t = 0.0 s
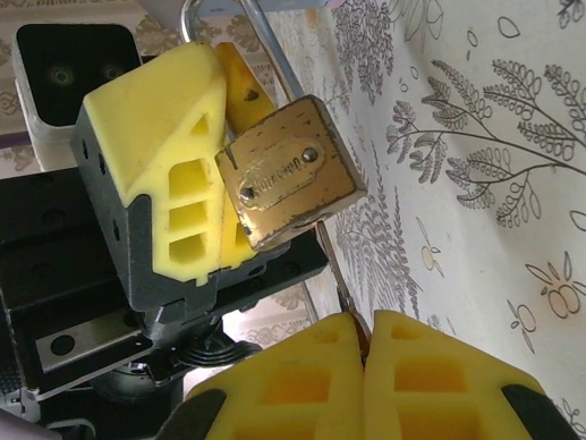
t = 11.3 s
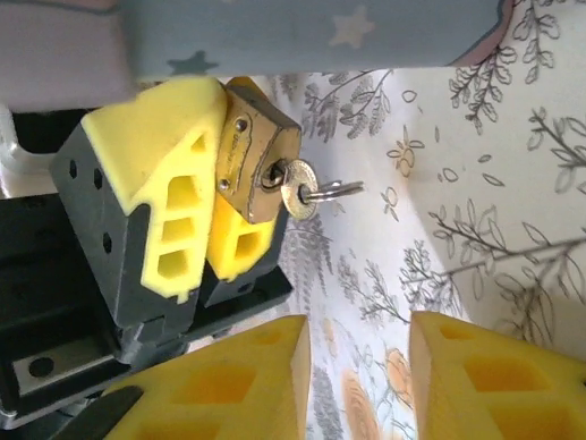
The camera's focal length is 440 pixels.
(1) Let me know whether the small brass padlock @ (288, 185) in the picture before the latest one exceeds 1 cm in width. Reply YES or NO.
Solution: YES
